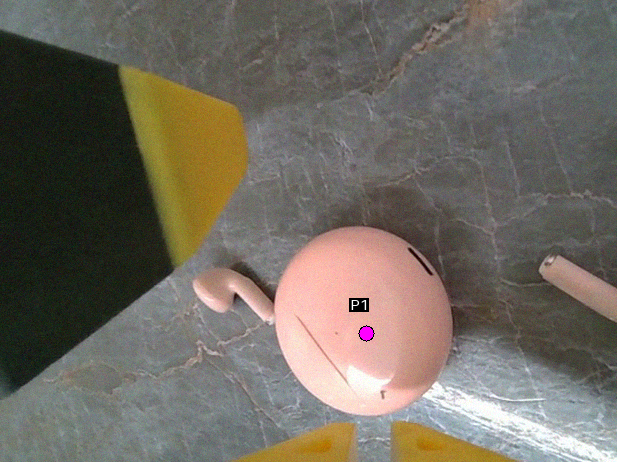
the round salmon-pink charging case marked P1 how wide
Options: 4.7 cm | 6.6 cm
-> 4.7 cm
